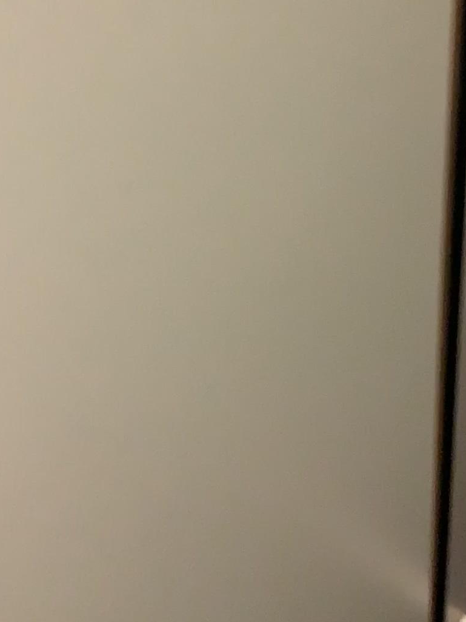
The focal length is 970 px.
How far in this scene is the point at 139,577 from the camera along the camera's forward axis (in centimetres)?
89

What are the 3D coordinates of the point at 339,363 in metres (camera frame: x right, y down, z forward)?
(0.11, 0.05, 0.98)

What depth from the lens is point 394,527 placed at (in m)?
1.22

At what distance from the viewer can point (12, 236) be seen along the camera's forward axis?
0.64 m

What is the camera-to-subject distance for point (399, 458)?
3.81 feet

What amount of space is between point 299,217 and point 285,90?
12cm

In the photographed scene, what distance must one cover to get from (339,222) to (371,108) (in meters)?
0.11

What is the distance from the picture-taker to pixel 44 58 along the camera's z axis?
61 cm

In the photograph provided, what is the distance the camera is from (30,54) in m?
0.60

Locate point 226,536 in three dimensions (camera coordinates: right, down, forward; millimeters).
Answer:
(-5, 215, 963)

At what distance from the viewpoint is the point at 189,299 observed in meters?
0.78

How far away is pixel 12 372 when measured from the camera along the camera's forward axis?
0.68 m

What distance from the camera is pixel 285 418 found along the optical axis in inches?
37.7

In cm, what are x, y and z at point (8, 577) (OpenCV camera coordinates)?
(-17, 20, 77)
